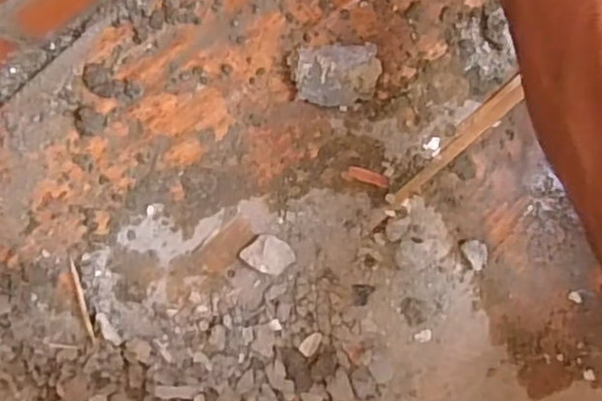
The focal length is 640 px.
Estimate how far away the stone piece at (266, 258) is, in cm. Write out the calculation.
Endpoints: (253, 269), (285, 241)
Real size ≈ 3.1 cm
Apparent size = √((285 − 253)² + (269 − 241)²) = 43 px
Distance = focal length × real size / apparent size = 640 × 3.1 / 43 = 46.1 cm
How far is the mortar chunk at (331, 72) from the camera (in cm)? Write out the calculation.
Endpoints: (291, 73), (382, 73)
Real size ≈ 6.6 cm
Apparent size = 382 − 291 = 91 px
Distance = focal length × real size / apparent size = 640 × 6.6 / 91 = 46.4 cm
